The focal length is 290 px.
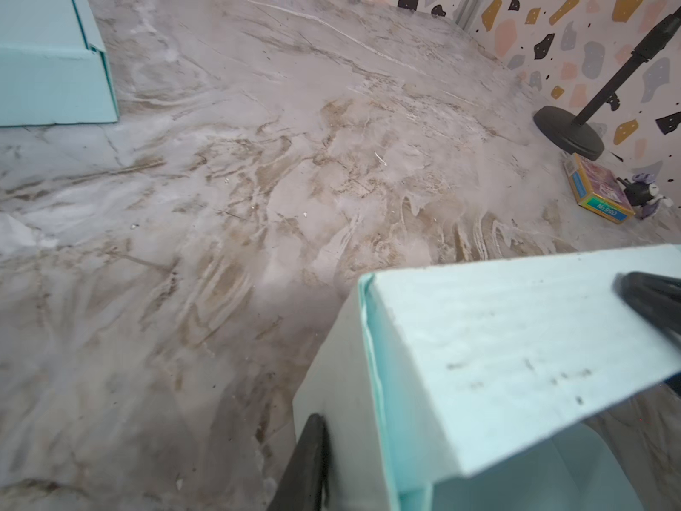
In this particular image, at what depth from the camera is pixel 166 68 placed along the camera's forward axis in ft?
0.852

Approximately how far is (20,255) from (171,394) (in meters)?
0.100

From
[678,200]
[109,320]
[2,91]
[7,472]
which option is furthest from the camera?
[678,200]

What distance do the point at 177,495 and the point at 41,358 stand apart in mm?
80

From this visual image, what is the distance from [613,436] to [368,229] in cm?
20.7

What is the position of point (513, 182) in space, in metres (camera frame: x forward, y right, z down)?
(0.332, 0.199, -0.077)

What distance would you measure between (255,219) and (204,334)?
7.9 centimetres

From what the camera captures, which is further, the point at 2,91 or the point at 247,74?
the point at 247,74

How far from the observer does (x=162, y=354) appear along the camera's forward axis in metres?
0.135

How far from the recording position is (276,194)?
0.213 m

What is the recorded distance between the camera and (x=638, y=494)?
16.4 cm

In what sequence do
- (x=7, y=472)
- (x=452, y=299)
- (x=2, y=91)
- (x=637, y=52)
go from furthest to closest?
(x=637, y=52) → (x=2, y=91) → (x=7, y=472) → (x=452, y=299)

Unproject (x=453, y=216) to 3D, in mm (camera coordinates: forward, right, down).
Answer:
(263, 103, -33)

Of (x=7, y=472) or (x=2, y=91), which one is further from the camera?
(x=2, y=91)

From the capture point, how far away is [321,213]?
0.215 m

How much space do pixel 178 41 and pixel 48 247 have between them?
0.236m

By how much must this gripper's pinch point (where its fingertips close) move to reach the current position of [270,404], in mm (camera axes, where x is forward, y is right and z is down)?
(44, -34, 12)

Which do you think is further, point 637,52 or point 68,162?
point 637,52

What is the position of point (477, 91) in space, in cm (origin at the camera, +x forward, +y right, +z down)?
(46.7, 21.9, -24.2)

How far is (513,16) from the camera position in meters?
0.643

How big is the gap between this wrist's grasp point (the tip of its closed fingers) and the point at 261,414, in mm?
57

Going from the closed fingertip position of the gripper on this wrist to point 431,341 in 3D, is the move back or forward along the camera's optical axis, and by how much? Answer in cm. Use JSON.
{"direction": "back", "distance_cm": 3.3}

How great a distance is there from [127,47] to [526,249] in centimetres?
39.5

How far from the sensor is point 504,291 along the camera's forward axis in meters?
0.075

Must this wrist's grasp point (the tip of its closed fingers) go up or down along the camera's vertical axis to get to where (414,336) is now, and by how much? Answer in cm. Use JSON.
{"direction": "up", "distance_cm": 3.9}

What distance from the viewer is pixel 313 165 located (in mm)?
245

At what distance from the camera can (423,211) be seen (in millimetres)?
254
